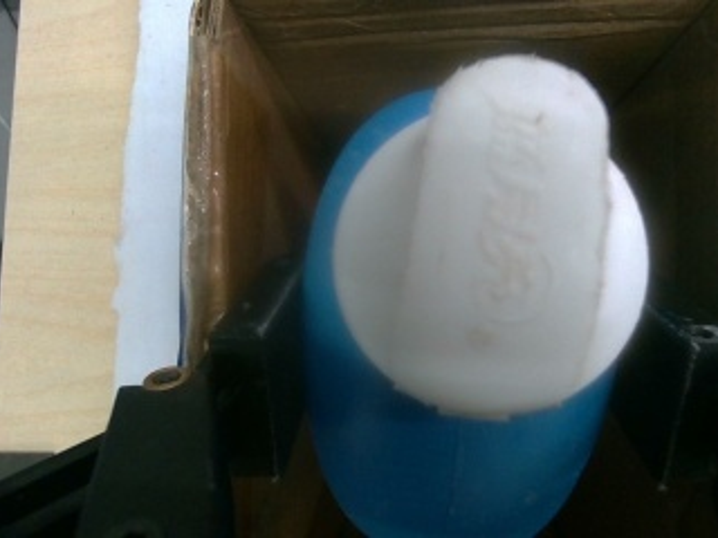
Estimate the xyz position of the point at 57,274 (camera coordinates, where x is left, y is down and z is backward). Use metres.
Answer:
(0.172, 0.003, -0.294)

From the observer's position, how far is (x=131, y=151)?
0.929 ft

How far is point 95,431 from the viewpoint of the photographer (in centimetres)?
28.0

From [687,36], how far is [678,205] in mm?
34

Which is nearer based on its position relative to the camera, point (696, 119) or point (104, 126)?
point (696, 119)

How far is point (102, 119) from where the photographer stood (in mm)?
296

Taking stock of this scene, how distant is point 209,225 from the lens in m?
0.086

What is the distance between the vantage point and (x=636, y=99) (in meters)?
0.108

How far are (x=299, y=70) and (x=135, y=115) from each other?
0.208 metres

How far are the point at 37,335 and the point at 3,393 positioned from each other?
0.126 feet

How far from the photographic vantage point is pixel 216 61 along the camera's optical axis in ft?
0.282

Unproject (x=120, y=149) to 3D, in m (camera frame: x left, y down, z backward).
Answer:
(0.136, -0.069, -0.292)

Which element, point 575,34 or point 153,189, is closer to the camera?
point 575,34

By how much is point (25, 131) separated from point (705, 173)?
0.349m

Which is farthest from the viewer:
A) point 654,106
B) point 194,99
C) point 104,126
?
point 104,126

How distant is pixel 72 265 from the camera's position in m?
0.293

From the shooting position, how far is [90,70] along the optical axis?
300 millimetres
